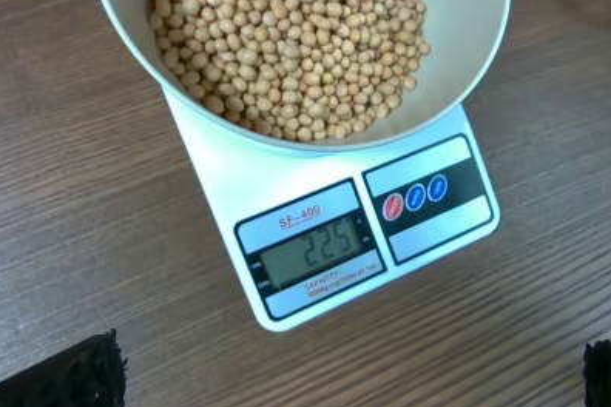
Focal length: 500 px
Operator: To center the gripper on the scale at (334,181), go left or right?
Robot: My answer: left.
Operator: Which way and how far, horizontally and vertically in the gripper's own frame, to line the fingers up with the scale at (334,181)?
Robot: Shift 1.7 centimeters to the left and 4.2 centimeters down.
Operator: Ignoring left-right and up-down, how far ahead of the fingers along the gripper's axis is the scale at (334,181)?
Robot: Roughly 17.2 centimeters ahead of the tips.
